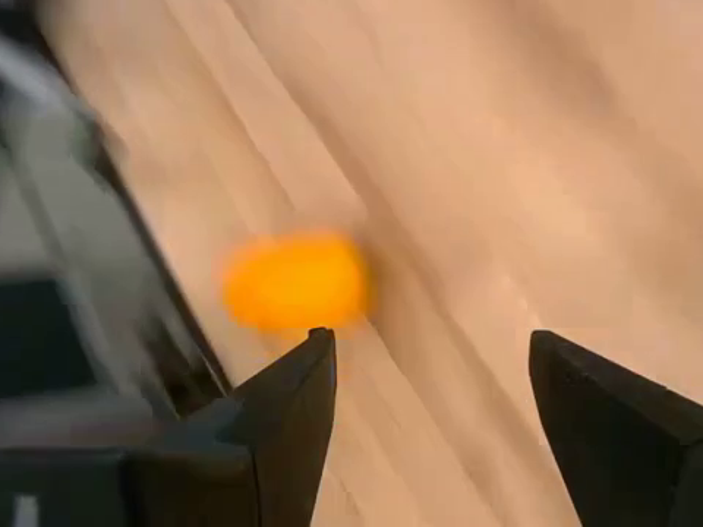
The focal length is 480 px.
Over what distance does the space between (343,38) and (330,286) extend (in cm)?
15.9

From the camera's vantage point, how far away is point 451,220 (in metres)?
0.27

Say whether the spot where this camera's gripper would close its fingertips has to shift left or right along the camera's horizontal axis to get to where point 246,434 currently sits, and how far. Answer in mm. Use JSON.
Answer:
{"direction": "left", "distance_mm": 34}

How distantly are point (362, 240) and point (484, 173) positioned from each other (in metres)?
0.09

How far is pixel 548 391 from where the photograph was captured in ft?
0.30

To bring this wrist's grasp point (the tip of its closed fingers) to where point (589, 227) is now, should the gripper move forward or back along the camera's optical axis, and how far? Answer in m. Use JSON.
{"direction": "forward", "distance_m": 0.113}

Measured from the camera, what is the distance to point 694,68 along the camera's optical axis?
0.19m

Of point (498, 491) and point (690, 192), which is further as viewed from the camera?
point (498, 491)

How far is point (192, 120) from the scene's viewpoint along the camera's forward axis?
1.321ft

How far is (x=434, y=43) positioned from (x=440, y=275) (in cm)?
13.2

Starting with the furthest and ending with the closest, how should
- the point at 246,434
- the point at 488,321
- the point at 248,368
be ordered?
the point at 248,368, the point at 488,321, the point at 246,434

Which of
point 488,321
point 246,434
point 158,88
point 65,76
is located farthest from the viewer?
point 65,76

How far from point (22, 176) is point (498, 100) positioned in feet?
1.98

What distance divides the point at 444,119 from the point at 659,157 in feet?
0.37

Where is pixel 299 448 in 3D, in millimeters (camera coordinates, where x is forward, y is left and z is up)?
(76, 8, -29)

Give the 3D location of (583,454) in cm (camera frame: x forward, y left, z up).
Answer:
(7.9, -4.1, -3.3)

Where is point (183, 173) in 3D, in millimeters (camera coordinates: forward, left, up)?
(416, 140, 76)

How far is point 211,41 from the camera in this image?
0.38m

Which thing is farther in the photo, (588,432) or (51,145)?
(51,145)

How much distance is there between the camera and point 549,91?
0.23 m

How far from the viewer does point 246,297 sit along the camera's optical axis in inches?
11.89

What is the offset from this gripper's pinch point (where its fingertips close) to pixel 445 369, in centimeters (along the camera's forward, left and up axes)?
(16.7, -3.5, -4.3)

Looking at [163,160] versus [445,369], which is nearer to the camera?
[445,369]

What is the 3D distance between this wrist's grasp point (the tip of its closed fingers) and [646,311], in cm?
15.4

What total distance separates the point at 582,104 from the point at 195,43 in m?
0.31

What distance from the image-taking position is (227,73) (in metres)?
0.37

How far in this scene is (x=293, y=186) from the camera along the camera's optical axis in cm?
33.8
